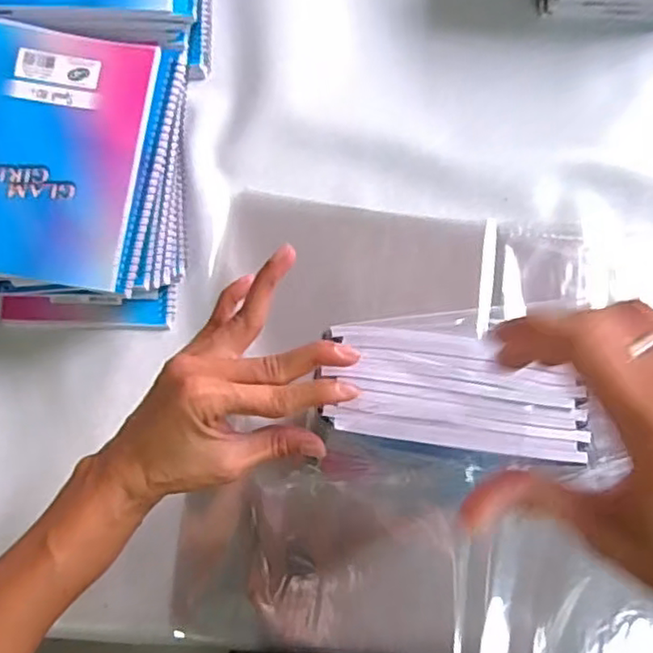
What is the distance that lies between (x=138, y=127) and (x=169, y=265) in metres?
0.10

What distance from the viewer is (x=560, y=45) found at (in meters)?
0.67

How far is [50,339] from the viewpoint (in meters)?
0.57

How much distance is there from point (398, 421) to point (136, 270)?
256mm

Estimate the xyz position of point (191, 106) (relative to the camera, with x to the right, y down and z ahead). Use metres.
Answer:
(-0.128, -0.195, 0.640)

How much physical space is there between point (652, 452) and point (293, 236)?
1.477 feet

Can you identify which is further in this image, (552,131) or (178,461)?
(552,131)

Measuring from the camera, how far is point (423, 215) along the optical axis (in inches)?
24.69

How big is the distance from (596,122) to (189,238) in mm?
394

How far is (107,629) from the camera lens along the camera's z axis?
486 millimetres

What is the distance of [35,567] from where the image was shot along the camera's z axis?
317 mm

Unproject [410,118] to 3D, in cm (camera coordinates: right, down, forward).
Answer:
(7.6, -18.4, 65.2)

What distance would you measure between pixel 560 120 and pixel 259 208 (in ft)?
0.96

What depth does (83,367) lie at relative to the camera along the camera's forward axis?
55.7 centimetres

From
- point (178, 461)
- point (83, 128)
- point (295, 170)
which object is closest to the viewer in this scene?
point (178, 461)

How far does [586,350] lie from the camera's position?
0.675ft

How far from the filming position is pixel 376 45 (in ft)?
2.20

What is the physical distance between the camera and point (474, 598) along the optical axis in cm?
52.6

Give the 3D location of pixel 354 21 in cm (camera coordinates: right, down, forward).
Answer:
(2.4, -27.8, 67.7)

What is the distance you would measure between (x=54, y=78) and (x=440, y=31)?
0.36 meters

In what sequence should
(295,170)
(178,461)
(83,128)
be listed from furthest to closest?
(295,170) → (83,128) → (178,461)

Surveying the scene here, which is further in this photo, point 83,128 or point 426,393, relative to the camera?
point 83,128
